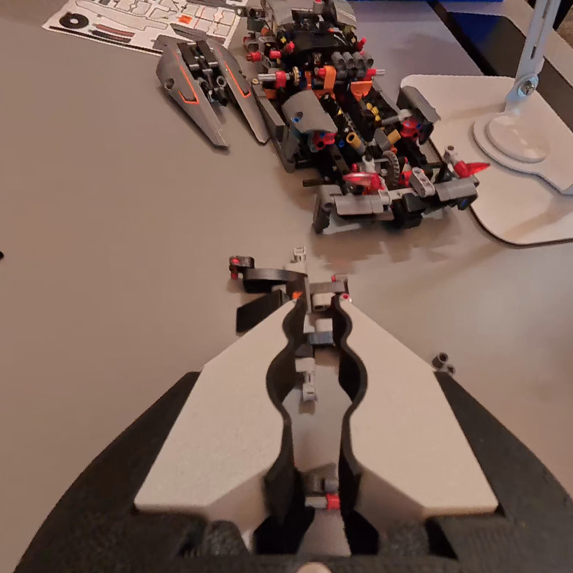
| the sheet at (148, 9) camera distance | 16.2 inches |
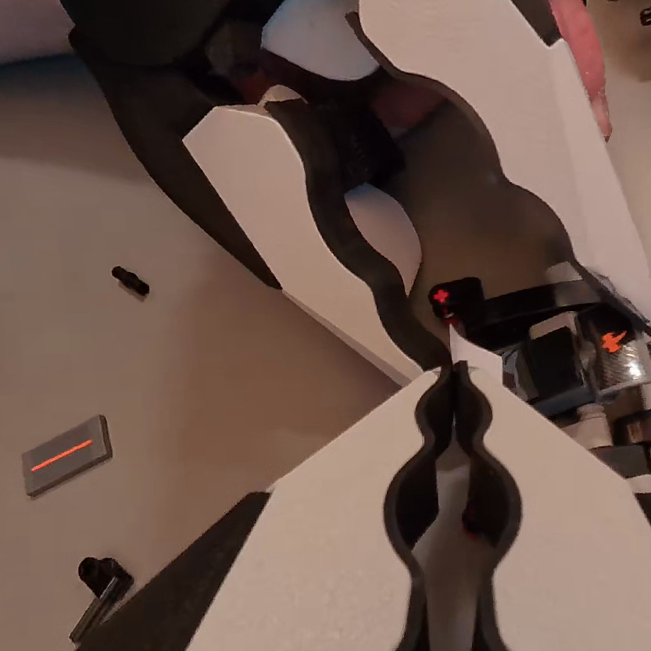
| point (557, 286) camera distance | 6.3 inches |
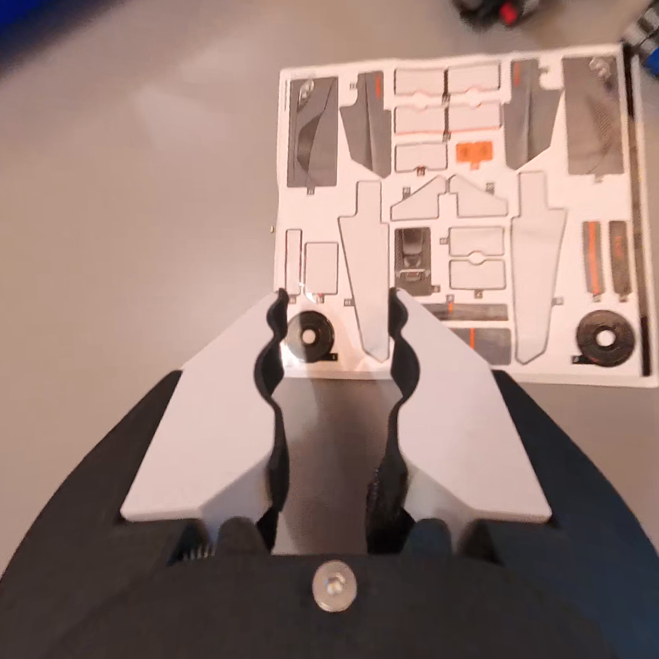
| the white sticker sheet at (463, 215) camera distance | 6.4 inches |
